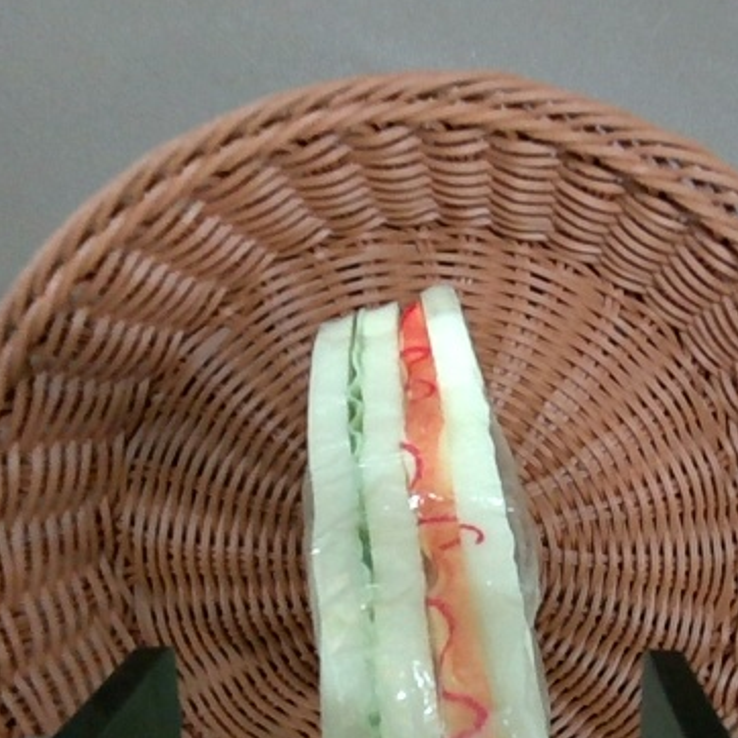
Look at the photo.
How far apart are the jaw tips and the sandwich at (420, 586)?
~2.3 centimetres

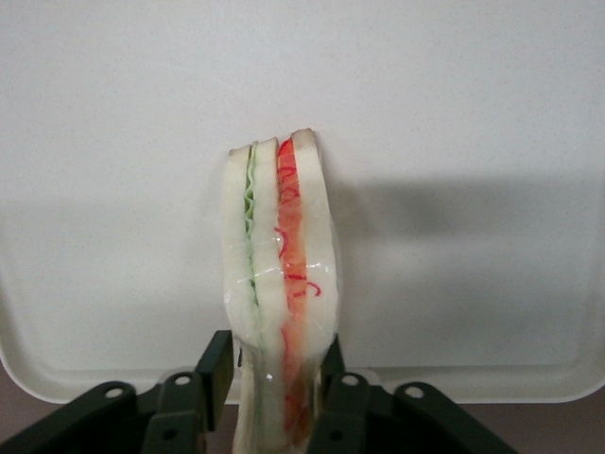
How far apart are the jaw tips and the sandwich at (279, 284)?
~3.9 centimetres

